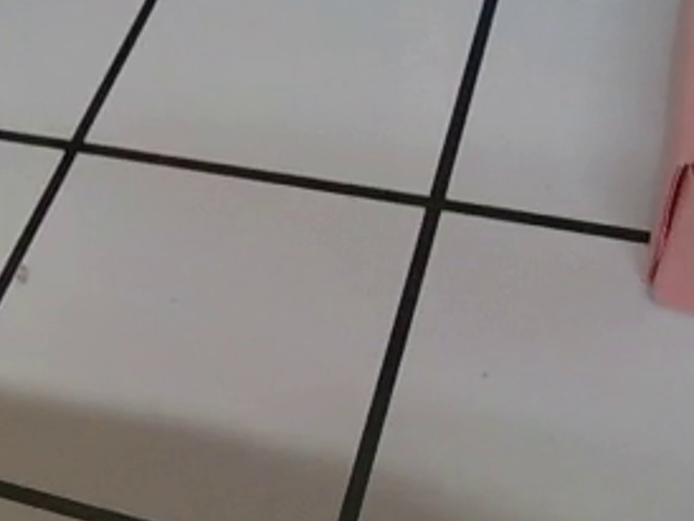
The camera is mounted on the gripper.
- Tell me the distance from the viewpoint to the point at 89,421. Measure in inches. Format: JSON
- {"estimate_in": 8.7}
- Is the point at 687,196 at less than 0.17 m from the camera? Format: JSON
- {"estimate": false}
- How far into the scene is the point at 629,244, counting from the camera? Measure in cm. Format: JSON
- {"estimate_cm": 24.7}
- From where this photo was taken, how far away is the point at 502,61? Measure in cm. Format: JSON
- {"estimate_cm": 28.5}
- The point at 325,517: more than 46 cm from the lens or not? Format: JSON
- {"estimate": false}
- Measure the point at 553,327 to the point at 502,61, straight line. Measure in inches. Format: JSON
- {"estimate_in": 3.4}
